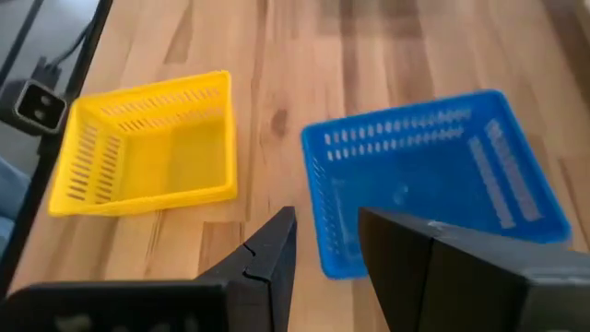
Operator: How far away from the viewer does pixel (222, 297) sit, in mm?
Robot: Depth: 33 millimetres.
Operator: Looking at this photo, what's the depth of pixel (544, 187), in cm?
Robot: Looks like 19 centimetres.
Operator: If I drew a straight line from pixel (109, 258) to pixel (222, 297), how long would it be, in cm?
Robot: About 30 centimetres.
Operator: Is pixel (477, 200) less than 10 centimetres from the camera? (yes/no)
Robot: No.
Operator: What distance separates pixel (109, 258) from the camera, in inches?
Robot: Its depth is about 11 inches.
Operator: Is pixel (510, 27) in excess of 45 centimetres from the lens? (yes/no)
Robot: No.
